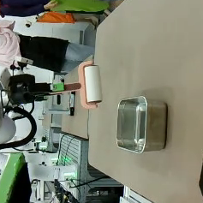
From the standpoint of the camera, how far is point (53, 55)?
344.9 centimetres

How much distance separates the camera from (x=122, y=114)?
2.666ft

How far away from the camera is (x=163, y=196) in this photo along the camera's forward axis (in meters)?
0.66

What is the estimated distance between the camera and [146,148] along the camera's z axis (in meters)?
0.65

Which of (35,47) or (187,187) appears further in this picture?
(35,47)

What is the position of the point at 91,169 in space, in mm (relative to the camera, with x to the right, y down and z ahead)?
(-76, 486, 2204)

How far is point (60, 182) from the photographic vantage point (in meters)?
2.22

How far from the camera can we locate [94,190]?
216.2 cm

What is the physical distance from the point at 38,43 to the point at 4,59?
1.383 ft

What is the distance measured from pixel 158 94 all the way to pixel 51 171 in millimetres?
1626

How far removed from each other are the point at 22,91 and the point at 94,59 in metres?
0.46

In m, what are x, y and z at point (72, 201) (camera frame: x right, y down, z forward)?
(-0.220, 0.741, 2.220)

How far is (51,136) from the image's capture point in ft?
13.97

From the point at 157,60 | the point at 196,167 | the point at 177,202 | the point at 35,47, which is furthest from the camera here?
the point at 35,47

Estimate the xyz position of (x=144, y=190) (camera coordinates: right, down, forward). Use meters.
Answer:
(0.105, 0.224, 0.753)

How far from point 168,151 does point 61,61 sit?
295.4 centimetres

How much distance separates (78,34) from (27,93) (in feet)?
14.61

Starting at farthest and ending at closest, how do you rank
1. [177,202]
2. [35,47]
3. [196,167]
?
1. [35,47]
2. [177,202]
3. [196,167]

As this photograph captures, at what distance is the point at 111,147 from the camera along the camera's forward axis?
1.01m

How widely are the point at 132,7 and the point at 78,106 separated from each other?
163.1 cm

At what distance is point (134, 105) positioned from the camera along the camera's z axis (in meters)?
0.77

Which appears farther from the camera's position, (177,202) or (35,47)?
(35,47)
